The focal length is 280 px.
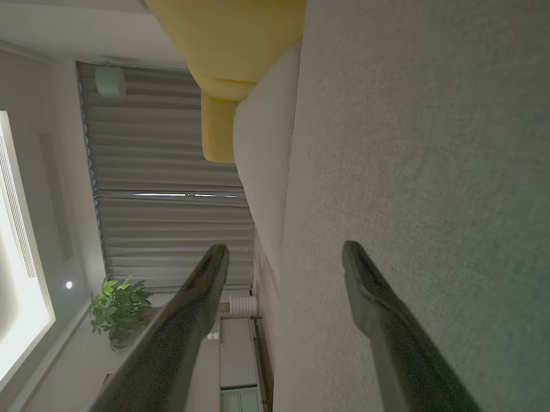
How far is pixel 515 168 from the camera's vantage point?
0.314 feet

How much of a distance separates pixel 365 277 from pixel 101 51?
130.59 inches

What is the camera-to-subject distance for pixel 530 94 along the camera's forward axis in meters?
0.091

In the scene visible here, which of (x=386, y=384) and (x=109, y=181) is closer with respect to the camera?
(x=386, y=384)

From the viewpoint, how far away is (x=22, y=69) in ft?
8.873

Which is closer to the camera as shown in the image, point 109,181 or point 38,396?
point 38,396

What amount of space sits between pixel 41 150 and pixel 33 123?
0.913 ft

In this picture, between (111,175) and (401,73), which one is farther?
(111,175)

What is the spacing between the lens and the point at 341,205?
0.703ft

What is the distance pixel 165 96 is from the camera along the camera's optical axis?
134.96 inches

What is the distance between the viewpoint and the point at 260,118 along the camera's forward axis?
2.700ft

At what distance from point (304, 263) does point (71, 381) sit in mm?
3488

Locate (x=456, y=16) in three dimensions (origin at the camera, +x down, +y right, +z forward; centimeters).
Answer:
(-8.0, 7.7, 12.1)

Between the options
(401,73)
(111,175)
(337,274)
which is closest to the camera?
(401,73)

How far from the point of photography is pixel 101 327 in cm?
311.7

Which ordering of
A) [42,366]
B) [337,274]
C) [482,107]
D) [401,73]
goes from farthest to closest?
[42,366]
[337,274]
[401,73]
[482,107]

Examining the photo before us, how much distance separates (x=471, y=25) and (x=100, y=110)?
4.005 m

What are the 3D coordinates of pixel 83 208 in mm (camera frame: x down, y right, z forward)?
(27, -2405, 3581)

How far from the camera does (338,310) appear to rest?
21.0 cm

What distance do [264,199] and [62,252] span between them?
143.92 inches

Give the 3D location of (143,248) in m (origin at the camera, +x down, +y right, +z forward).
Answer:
(0.591, -1.810, 3.884)

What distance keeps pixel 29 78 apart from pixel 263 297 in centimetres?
322.6

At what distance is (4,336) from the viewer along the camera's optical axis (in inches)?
93.99
